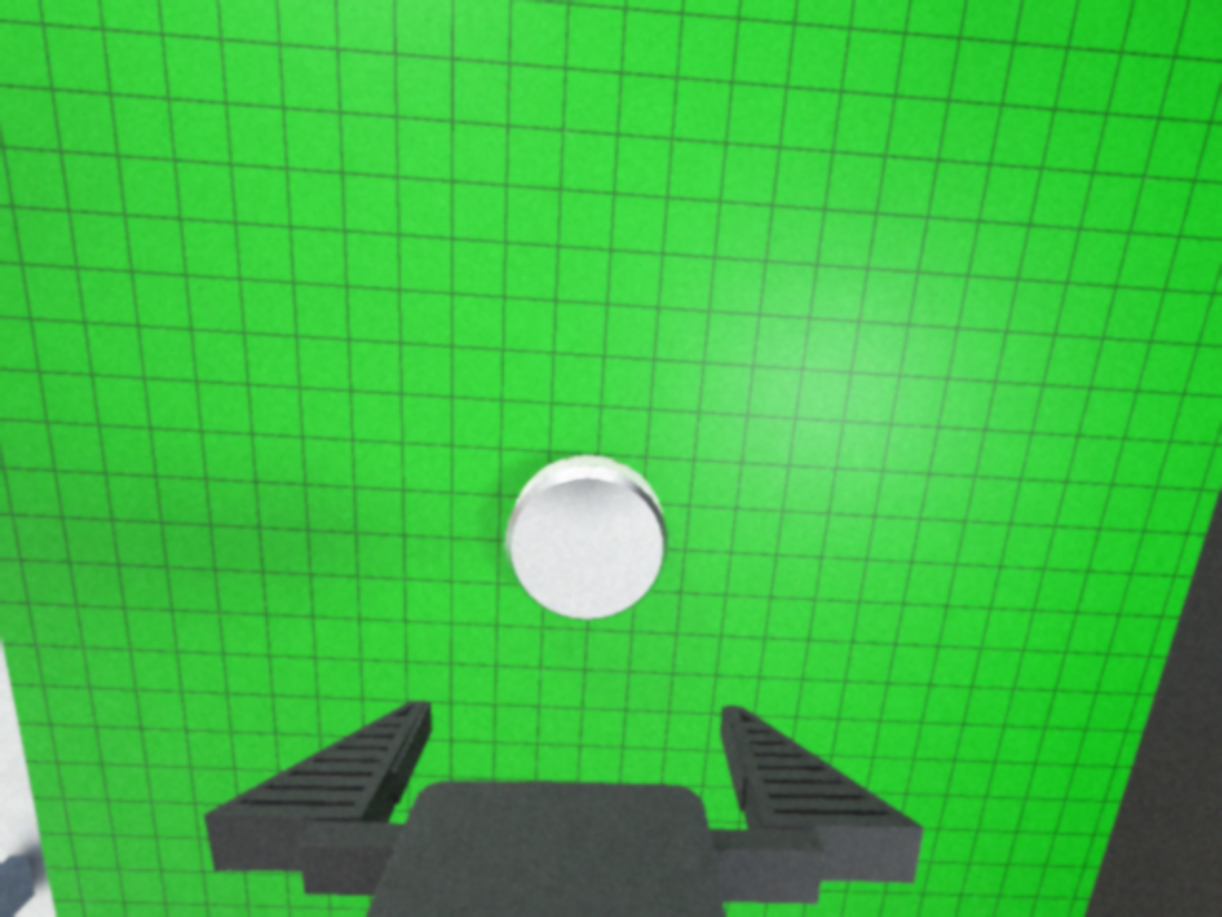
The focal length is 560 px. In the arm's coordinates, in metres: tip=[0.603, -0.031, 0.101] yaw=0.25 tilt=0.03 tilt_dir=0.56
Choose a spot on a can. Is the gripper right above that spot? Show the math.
Can: pixel (587, 539)
Where the gripper would land: (585, 551)
Error right in the picture ≈ 0.001 m
Error up in the picture ≈ 0.006 m
Picture right, in the arm's axes = (cos(yaw), sin(yaw)) = (cos(0.25), sin(0.25)) = (0.969, 0.247)
Picture up, in the arm's axes = (-sin(yaw), cos(yaw)) = (-0.247, 0.969)
Move = error right × picture right + error up × picture up = 0.001 × (0.969, 0.247) + 0.006 × (-0.247, 0.969) = (-0.001, 0.006) m
New position = tip + move = (0.603, -0.031) + (-0.001, 0.006) = (0.602, -0.025) m
Distance to move = √((-0.001)² + 0.006²) = 0.006 m
Lined up (within 0.02 m)? 0.006 < 0.02, so yes
